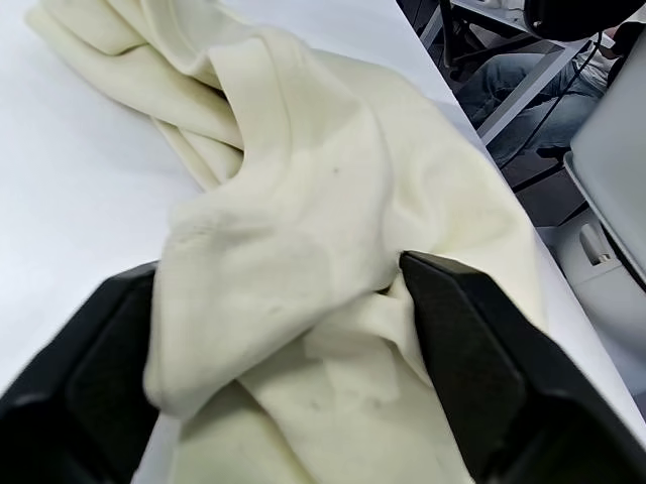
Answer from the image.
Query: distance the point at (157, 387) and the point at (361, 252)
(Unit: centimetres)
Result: Measured point to point, the point at (157, 387) and the point at (361, 252) are 5.6 centimetres apart.
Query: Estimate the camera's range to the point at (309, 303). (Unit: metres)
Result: In camera coordinates, the point at (309, 303) has a depth of 0.071 metres.
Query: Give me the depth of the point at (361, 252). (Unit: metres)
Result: In camera coordinates, the point at (361, 252) has a depth of 0.083 metres.
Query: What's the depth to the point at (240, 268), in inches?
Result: From the viewpoint of this photo, the point at (240, 268) is 2.7 inches away.
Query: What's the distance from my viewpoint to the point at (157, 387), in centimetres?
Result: The distance from the camera to the point at (157, 387) is 6.1 centimetres.
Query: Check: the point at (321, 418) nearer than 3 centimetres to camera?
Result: Nope.
